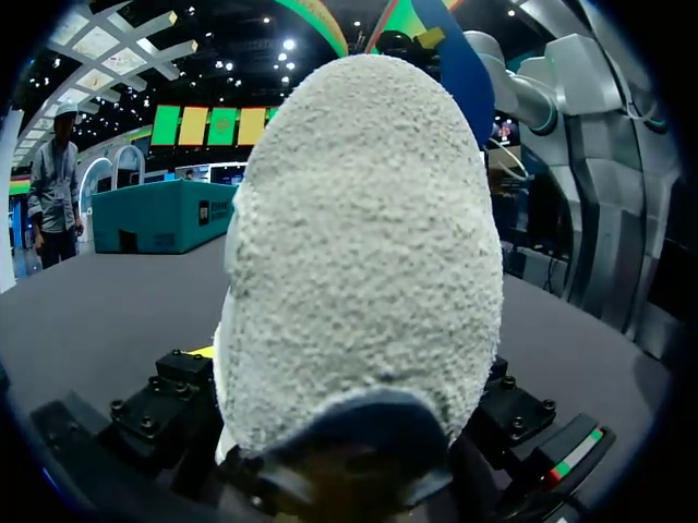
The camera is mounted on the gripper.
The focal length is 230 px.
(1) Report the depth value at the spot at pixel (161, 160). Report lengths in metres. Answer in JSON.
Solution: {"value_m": 3.754}
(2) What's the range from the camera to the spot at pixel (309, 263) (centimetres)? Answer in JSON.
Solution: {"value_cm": 4.7}
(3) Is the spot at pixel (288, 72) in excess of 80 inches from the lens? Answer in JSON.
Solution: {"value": true}
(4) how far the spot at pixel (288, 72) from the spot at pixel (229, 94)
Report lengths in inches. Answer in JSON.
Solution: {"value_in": 59.2}
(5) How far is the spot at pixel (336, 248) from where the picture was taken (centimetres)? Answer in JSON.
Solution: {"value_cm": 4.7}
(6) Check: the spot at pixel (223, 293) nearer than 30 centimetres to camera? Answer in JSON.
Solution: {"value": true}
